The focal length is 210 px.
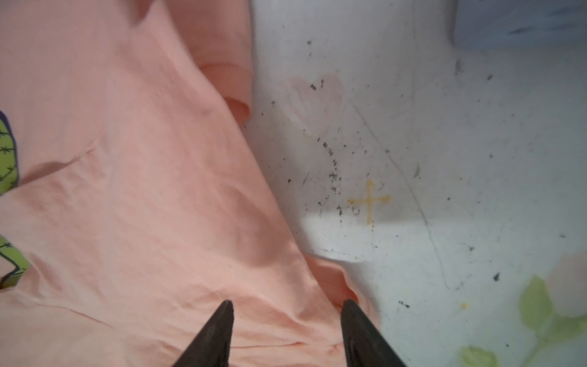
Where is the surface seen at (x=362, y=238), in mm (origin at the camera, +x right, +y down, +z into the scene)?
(49, 27, 135)

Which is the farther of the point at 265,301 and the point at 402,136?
the point at 265,301

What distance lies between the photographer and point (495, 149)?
11.7cm

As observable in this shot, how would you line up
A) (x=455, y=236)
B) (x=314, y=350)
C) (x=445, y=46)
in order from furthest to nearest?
(x=314, y=350), (x=455, y=236), (x=445, y=46)

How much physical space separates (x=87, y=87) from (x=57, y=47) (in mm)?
26

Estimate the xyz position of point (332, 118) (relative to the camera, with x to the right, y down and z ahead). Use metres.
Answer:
(0.026, -0.041, 0.121)

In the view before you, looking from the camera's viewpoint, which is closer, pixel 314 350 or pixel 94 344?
pixel 314 350

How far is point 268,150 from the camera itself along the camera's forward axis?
12.7 centimetres

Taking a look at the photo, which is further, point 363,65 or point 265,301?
point 265,301

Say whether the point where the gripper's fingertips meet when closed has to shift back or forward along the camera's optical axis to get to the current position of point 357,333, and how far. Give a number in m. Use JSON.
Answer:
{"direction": "back", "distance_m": 0.023}

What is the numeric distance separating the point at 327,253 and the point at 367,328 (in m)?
0.067

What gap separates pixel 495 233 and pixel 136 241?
0.228m

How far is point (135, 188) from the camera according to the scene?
12.3 cm

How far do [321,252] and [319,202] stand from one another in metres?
0.033

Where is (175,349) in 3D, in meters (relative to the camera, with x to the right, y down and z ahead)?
(-0.088, 0.114, 0.161)

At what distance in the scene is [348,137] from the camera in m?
0.122

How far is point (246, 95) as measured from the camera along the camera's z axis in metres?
0.115

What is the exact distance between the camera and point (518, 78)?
0.109m

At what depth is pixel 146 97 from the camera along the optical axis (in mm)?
111

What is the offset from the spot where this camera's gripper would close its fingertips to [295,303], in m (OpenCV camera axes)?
(0.006, 0.017, 0.041)

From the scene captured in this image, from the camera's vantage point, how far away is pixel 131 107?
0.114 meters

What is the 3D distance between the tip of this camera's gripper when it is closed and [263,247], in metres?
0.043

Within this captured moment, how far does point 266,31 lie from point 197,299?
164 mm

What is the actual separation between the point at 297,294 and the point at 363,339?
7.2 cm

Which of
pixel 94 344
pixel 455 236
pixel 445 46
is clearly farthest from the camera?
pixel 94 344

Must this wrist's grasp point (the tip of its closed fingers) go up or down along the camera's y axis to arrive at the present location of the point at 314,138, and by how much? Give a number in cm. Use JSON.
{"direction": "up", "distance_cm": 8.1}

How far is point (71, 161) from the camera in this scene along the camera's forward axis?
0.131 metres
